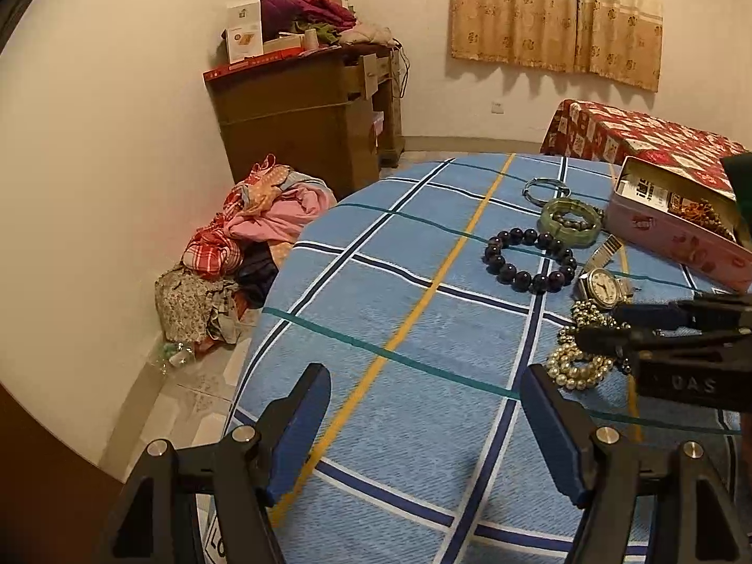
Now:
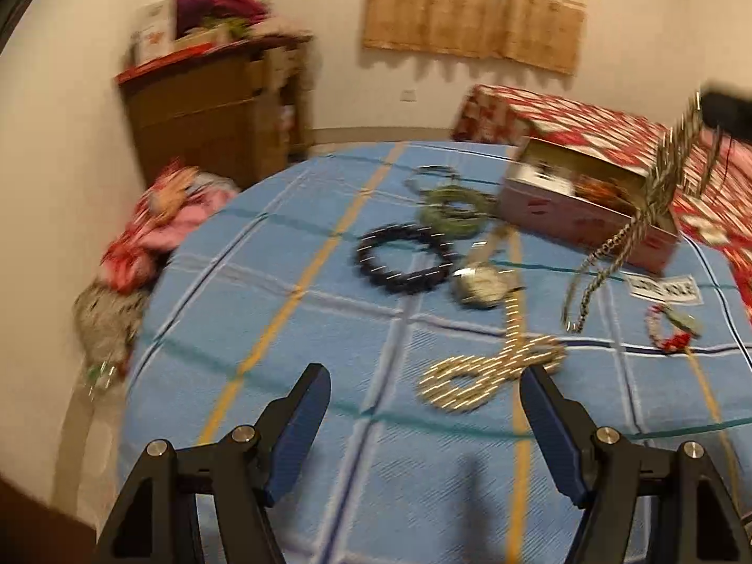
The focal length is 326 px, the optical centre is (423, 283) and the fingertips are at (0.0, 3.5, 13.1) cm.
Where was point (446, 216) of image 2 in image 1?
[563, 226]
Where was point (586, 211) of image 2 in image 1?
[683, 229]
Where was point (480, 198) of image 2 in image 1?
[592, 212]
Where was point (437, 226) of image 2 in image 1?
[556, 234]
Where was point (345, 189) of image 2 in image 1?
[463, 194]
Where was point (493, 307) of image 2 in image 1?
[609, 310]
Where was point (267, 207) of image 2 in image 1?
[394, 205]
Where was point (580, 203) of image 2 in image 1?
[678, 222]
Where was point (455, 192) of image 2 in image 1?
[570, 205]
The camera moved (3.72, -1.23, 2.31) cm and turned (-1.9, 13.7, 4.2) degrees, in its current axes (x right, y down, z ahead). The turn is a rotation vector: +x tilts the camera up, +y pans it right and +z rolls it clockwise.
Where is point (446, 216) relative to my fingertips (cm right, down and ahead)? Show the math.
In image 1: (563, 226)
Lens distortion: too large to triangulate
Depth by eye: about 30.9 cm
Right of the camera: about 2.2 cm
Down from the camera: about -6.5 cm
From the fingertips = (right, down, depth) - fingertips = (2.2, -6.5, 30.9) - (0.0, 3.5, 13.1) = (2.2, -10.0, 17.8) cm
Between the fingers? no
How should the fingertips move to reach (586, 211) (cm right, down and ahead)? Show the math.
In image 1: (683, 229)
Lens distortion: too large to triangulate
Depth by eye: about 27.3 cm
Right of the camera: about 15.3 cm
Down from the camera: about -6.7 cm
From the fingertips = (right, down, depth) - fingertips = (15.3, -6.7, 27.3) - (0.0, 3.5, 13.1) = (15.3, -10.2, 14.2) cm
Between the fingers? no
